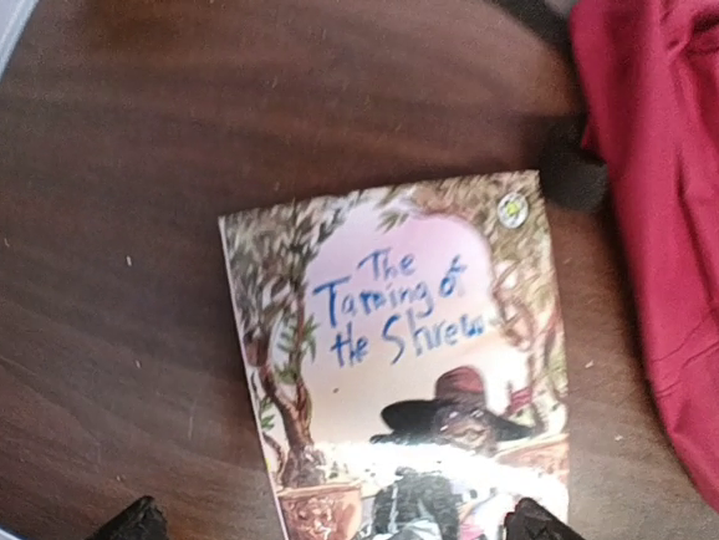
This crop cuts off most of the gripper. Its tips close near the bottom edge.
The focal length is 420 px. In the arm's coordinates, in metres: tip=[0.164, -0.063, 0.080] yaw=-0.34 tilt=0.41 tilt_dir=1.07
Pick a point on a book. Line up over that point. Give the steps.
Book: at (397, 307)
Spot straight below the gripper: (323, 440)
Offset right in the image ≈ 0.028 m
Offset up in the image ≈ 0.053 m
Image right, in the arm's axes = (cos(yaw), sin(yaw)) = (cos(-0.34), sin(-0.34)) = (0.943, -0.333)
Image up, in the arm's axes = (-sin(yaw), cos(yaw)) = (0.333, 0.943)
Move = offset right × image right + offset up × image up = 0.028 × (0.943, -0.333) + 0.053 × (0.333, 0.943) = (0.044, 0.041) m
Target = tip + move = (0.164, -0.063) + (0.044, 0.041) = (0.208, -0.022) m
Length of the move = √(0.044² + 0.041²) = 0.060 m
Lined up already (within 0.02 m)? 0.060 ≥ 0.02, so no
